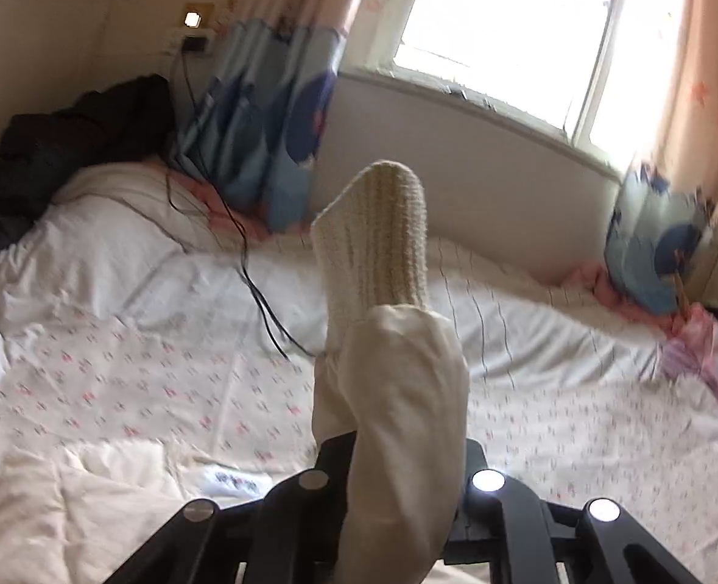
Which one is less deep in the scene, the spot at pixel [541, 230] or the spot at pixel [309, 131]?
the spot at pixel [309, 131]
In this photo, does the spot at pixel [589, 303] lie less than 200 cm from the point the shot was taken from? (yes/no)
yes
How far into the scene is the spot at pixel [463, 245], counting from the camera?
around 90 cm
Work out how far the spot at pixel [304, 152] is from the camera's viewpoint.
around 72 cm
Q: distance between the spot at pixel [304, 152] and the spot at pixel [463, 245]?
around 45 cm
What depth does the camera see the spot at pixel [585, 278] at?
around 98 cm
please estimate depth for the spot at pixel [481, 64]
around 89 cm
